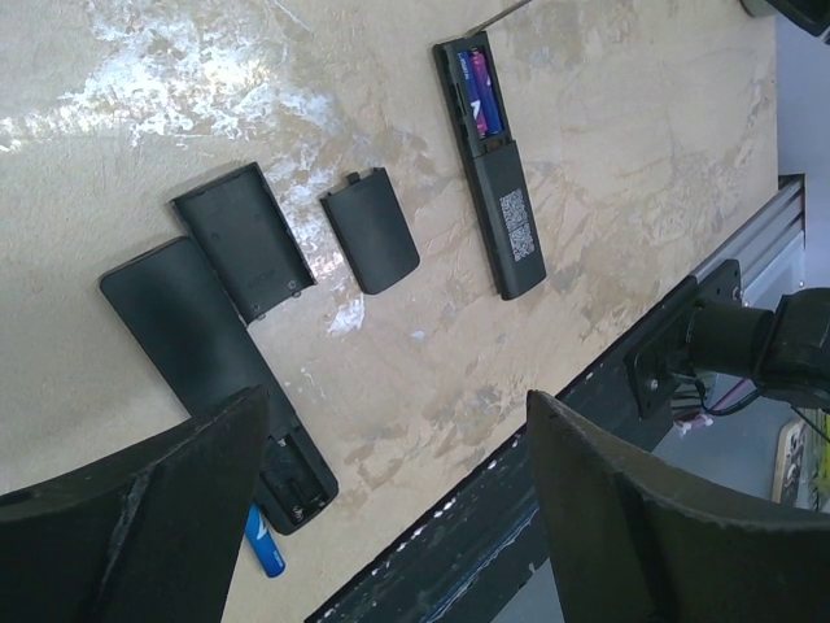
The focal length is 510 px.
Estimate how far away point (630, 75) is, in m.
0.38
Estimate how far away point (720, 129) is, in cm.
47.5
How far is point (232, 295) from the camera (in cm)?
21.8
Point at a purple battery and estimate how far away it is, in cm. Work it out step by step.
Pixel: (480, 64)
Edge pixels: (475, 50), (496, 132)
Size in pixels = √((496 - 475)² + (132 - 50)²) = 85 px
True size ≈ 4.4 cm
Distance from the camera = focal length × true size / size in pixels = 510 × 4.4 / 85 = 26.4 cm
